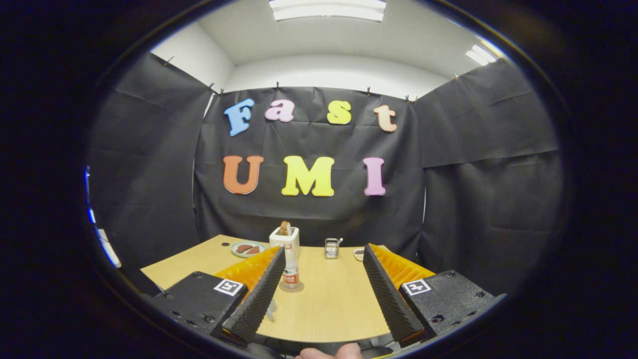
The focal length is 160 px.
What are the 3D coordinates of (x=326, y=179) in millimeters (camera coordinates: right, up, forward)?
(20, 18, 1062)

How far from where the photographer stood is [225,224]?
0.966 m

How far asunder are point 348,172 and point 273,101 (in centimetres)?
87.0

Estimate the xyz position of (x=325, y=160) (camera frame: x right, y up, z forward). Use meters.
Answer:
(0.014, 0.165, 1.075)

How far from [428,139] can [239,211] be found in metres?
1.533

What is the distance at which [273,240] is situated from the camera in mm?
680

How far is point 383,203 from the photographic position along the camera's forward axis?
1.035 meters

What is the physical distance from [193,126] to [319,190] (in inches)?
46.09

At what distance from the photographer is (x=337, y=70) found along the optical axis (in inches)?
47.24

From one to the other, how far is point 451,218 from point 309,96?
146.4 centimetres

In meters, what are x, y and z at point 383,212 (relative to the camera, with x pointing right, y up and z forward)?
(0.406, -0.243, 1.028)

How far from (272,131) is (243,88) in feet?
2.480

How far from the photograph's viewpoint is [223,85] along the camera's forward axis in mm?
1111

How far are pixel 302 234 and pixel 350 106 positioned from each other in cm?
113.5

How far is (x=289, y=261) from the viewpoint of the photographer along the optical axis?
0.465 m

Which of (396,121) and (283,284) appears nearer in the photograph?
(283,284)

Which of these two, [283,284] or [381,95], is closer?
[283,284]

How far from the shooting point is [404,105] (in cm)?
112.6

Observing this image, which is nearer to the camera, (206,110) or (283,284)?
(283,284)

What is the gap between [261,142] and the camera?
1057 millimetres

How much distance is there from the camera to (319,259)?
0.767 metres
